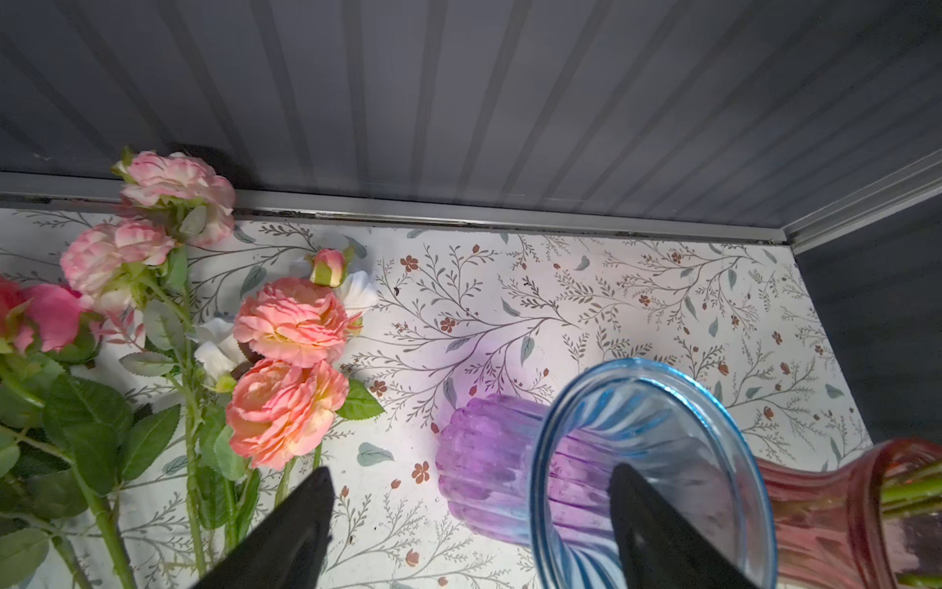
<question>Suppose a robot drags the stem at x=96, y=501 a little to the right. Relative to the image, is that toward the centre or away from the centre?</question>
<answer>toward the centre</answer>
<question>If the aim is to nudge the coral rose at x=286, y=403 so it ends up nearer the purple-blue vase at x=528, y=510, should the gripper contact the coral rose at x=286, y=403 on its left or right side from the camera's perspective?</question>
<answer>left</answer>
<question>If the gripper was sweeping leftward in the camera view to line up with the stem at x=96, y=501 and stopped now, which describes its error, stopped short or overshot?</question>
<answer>stopped short</answer>
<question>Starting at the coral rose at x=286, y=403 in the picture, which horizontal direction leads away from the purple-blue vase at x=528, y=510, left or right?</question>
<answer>left</answer>
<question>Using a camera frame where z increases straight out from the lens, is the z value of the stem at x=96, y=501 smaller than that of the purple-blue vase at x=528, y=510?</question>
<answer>no</answer>
